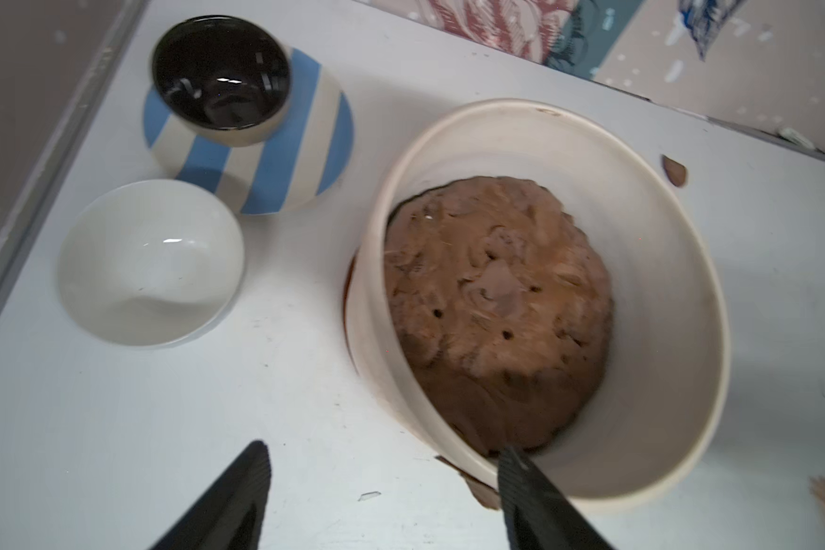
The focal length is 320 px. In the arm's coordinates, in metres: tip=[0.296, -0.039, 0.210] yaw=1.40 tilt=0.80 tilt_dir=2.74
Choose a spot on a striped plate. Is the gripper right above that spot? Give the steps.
Striped plate: at (265, 178)
Going straight down, the gripper lands at: (334, 408)
Gap right in the picture ≈ -0.080 m
Gap up in the picture ≈ 0.202 m
Picture right, in the arm's axes = (cos(yaw), sin(yaw)) = (cos(1.40), sin(1.40)) = (0.170, 0.985)
Picture up, in the arm's axes = (-sin(yaw), cos(yaw)) = (-0.985, 0.170)
Move = gap right × picture right + gap up × picture up = -0.080 × (0.170, 0.985) + 0.202 × (-0.985, 0.170) = (-0.213, -0.044) m
Target = tip + move = (0.296, -0.039) + (-0.213, -0.044) = (0.083, -0.083) m
Distance to move = √((-0.213)² + (-0.044)²) = 0.217 m
Lined up (within 0.02 m)? 0.217 ≥ 0.02, so no
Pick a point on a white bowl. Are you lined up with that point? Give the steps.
White bowl: at (152, 256)
Going straight down, the gripper lands at: (334, 408)
Gap right in the picture ≈ -0.159 m
Gap up in the picture ≈ 0.114 m
Picture right, in the arm's axes = (cos(yaw), sin(yaw)) = (cos(1.40), sin(1.40)) = (0.170, 0.985)
Picture up, in the arm's axes = (-sin(yaw), cos(yaw)) = (-0.985, 0.170)
Move = gap right × picture right + gap up × picture up = -0.159 × (0.170, 0.985) + 0.114 × (-0.985, 0.170) = (-0.139, -0.137) m
Target = tip + move = (0.296, -0.039) + (-0.139, -0.137) = (0.157, -0.176) m
Distance to move = √((-0.139)² + (-0.137)²) = 0.195 m
Lined up (within 0.02 m)? 0.195 ≥ 0.02, so no
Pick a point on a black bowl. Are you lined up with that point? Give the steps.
Black bowl: at (220, 67)
Going straight down, the gripper lands at: (334, 408)
Gap right in the picture ≈ -0.125 m
Gap up in the picture ≈ 0.287 m
Picture right, in the arm's axes = (cos(yaw), sin(yaw)) = (cos(1.40), sin(1.40)) = (0.170, 0.985)
Picture up, in the arm's axes = (-sin(yaw), cos(yaw)) = (-0.985, 0.170)
Move = gap right × picture right + gap up × picture up = -0.125 × (0.170, 0.985) + 0.287 × (-0.985, 0.170) = (-0.304, -0.074) m
Target = tip + move = (0.296, -0.039) + (-0.304, -0.074) = (-0.008, -0.113) m
Distance to move = √((-0.304)² + (-0.074)²) = 0.313 m
Lined up (within 0.02 m)? 0.313 ≥ 0.02, so no
